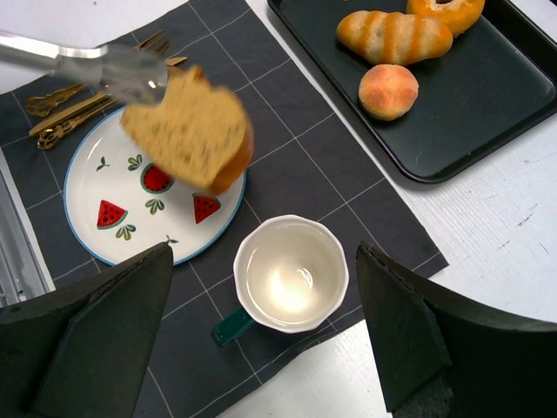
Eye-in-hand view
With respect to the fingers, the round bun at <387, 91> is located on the right.
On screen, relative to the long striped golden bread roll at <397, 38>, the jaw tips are lower.
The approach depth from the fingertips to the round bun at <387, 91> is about 0.255 meters.
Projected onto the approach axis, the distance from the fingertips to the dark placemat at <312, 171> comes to 0.198 meters.
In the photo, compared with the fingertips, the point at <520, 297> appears lower.
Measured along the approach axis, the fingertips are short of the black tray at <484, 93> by 0.282 meters.
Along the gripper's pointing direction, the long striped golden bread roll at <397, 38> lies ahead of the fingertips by 0.313 meters.
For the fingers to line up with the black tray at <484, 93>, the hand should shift 0.247 meters right.
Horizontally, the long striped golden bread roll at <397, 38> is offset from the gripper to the right.
